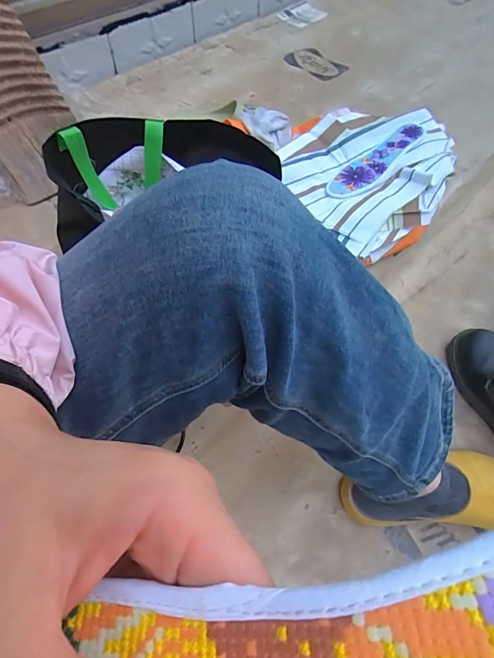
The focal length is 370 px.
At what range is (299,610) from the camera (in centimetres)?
8.5

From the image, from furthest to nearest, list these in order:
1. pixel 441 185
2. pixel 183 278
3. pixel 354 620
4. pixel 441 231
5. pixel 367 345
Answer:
pixel 441 231
pixel 441 185
pixel 367 345
pixel 183 278
pixel 354 620

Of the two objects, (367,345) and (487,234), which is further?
(487,234)

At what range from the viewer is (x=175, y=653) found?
91 millimetres

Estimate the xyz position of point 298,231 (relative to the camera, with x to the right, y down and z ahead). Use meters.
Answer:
(0.030, -0.058, 0.221)

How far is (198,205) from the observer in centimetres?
20.1

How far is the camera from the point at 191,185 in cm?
20.9

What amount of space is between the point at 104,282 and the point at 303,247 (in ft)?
0.39

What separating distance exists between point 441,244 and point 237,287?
767 millimetres

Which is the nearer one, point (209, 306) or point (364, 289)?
point (209, 306)

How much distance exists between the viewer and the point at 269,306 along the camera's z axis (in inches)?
8.74

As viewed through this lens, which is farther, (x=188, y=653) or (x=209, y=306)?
(x=209, y=306)

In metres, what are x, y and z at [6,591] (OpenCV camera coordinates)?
(-0.051, 0.056, 0.079)

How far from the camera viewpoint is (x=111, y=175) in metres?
0.53

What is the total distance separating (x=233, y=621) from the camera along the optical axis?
0.09 m

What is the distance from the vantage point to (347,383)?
286 mm

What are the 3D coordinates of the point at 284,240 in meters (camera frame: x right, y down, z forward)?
(0.021, -0.050, 0.212)

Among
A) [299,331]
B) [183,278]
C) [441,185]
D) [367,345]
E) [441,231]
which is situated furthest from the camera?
[441,231]

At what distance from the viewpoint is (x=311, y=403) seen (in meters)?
0.30

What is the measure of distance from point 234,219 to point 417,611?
6.92 inches

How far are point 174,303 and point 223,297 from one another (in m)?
0.03

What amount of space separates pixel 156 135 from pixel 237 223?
14.73 inches

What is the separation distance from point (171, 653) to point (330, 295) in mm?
197
